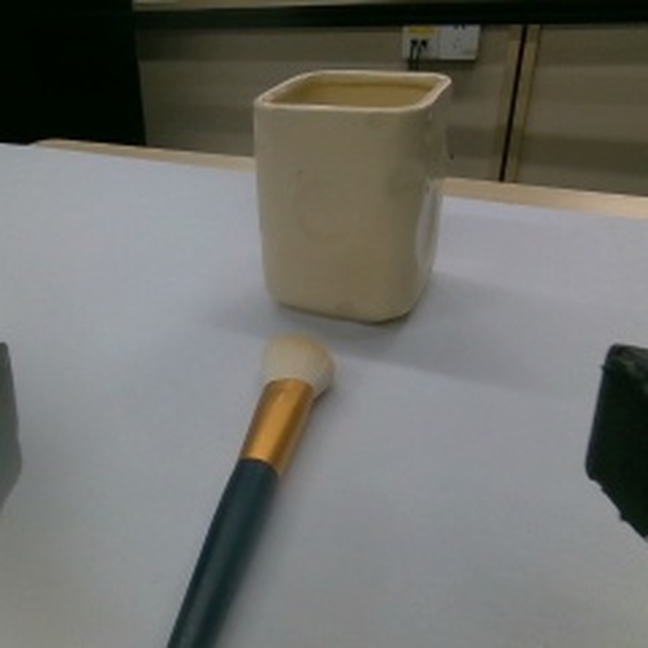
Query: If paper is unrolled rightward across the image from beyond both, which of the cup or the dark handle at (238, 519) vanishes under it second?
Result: The cup.
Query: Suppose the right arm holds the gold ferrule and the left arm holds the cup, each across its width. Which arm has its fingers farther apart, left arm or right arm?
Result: Left arm.
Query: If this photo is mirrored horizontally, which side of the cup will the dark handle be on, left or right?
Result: Right.
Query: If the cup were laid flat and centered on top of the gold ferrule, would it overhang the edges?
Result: Yes.
